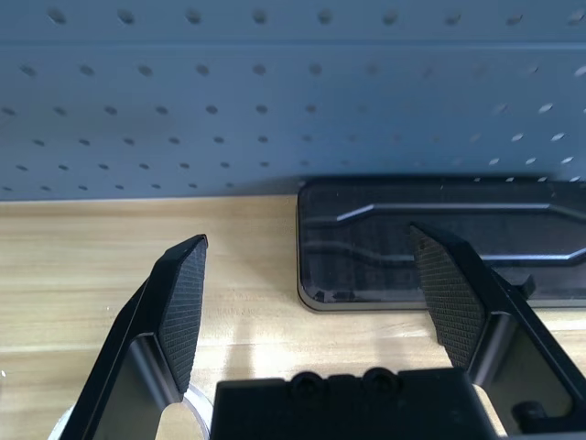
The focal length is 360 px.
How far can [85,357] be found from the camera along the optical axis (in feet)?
0.745

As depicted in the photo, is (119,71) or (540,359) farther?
(119,71)

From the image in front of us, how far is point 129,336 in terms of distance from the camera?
8.2cm

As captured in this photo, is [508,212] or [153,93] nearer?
[153,93]

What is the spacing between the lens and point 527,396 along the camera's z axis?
74mm

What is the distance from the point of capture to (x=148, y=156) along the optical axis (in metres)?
0.242

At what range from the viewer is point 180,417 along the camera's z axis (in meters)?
0.218

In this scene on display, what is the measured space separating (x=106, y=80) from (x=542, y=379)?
0.683 feet

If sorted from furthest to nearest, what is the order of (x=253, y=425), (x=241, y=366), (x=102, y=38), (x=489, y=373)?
(x=241, y=366), (x=102, y=38), (x=489, y=373), (x=253, y=425)

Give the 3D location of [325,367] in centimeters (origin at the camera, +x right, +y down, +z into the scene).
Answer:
(2.4, 9.6, 23.5)

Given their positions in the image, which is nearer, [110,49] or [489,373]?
[489,373]

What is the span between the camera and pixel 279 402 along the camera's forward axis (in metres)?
0.060

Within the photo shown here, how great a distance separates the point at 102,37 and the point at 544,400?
19.9 centimetres

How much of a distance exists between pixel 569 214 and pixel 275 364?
9.49 inches

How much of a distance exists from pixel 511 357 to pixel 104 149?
24.1 cm

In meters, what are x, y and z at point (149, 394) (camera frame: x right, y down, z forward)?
(-0.035, 0.044, 0.090)

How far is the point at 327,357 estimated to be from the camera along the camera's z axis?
0.238 metres

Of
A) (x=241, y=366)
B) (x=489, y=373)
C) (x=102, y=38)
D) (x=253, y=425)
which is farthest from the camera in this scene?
(x=241, y=366)

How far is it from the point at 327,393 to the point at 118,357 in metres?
0.046

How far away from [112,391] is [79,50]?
160mm

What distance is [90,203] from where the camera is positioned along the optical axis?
0.935ft

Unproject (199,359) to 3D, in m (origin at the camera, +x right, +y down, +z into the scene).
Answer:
(-0.058, 0.090, 0.231)

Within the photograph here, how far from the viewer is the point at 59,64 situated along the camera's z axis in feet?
0.564
